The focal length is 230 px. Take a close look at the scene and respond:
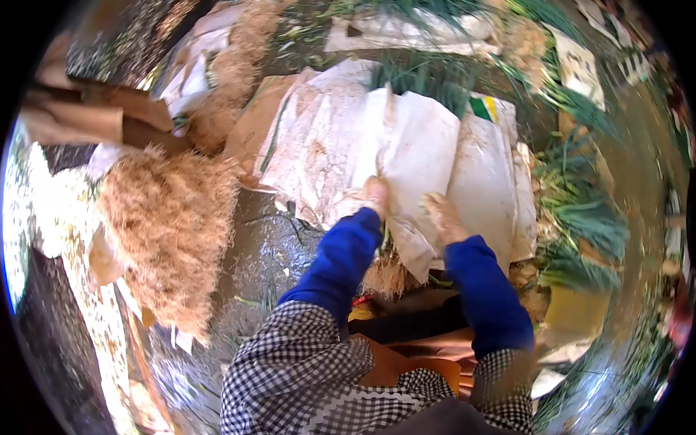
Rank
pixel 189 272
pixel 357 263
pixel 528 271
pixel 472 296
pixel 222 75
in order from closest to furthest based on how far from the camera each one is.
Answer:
pixel 472 296, pixel 357 263, pixel 528 271, pixel 189 272, pixel 222 75

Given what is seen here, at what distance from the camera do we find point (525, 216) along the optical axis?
57.3 cm

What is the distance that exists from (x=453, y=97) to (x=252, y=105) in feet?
2.916

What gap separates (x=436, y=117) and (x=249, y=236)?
855 millimetres

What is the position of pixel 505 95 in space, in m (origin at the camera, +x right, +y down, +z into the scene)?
(0.693, -0.549, 0.727)

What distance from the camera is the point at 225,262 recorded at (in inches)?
37.40

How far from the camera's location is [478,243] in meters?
0.386

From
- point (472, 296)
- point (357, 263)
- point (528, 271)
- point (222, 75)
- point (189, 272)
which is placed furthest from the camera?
point (222, 75)

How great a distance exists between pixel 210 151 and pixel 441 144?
961 mm

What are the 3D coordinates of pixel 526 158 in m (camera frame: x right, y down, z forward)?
(0.572, -0.194, 0.555)

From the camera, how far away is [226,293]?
94.1 cm

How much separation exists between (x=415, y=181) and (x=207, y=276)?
0.956 m

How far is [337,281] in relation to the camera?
37.3 centimetres

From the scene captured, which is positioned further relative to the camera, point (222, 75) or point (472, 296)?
point (222, 75)

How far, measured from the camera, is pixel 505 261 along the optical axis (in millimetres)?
592

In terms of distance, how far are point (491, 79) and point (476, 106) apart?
0.618 ft

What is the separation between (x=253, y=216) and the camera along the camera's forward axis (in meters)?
0.919

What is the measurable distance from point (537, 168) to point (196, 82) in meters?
1.585

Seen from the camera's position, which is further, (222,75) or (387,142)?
(222,75)

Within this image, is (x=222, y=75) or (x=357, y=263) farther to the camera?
(x=222, y=75)

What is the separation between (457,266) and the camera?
39.0 cm

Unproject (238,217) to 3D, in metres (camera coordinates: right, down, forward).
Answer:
(-0.488, -0.003, 0.940)

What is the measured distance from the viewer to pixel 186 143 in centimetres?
85.8
